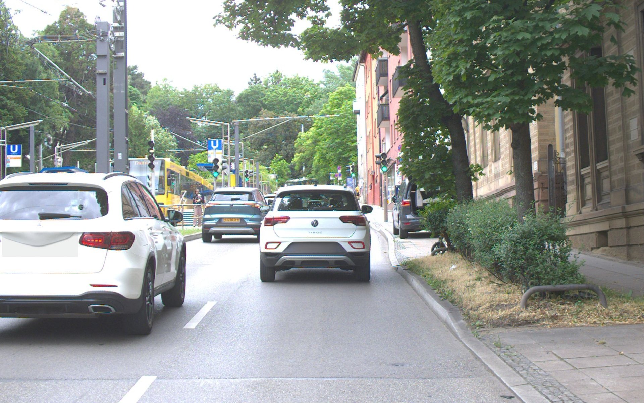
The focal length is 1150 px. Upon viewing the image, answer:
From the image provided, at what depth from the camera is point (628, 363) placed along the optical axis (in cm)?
938

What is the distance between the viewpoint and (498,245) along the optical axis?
45.2ft

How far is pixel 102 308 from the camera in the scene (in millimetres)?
10156

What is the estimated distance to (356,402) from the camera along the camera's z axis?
827 centimetres

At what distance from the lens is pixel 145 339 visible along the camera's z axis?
35.3 ft

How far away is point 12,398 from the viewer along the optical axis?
330 inches

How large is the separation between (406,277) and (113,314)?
9538mm

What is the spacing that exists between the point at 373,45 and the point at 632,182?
5542 millimetres

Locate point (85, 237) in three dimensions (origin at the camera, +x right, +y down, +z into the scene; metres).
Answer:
(-2.08, 0.35, 10.20)

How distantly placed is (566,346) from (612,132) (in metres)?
11.5

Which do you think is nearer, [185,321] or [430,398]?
[430,398]

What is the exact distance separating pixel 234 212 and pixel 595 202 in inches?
458

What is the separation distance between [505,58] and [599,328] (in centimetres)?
282

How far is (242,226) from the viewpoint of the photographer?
31.2 metres

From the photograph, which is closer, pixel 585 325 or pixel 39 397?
pixel 39 397

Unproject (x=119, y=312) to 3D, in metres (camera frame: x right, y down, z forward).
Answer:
(-1.78, 1.01, 10.24)

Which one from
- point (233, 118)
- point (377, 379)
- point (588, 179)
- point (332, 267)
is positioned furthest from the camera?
point (233, 118)

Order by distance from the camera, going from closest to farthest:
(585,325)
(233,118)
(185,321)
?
(585,325) < (185,321) < (233,118)

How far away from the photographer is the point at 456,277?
1624cm

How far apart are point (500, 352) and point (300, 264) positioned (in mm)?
6945

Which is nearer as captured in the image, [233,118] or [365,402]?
[365,402]

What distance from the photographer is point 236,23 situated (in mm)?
19576

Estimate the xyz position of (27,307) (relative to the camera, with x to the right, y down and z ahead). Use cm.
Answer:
(-256, 95, 1007)
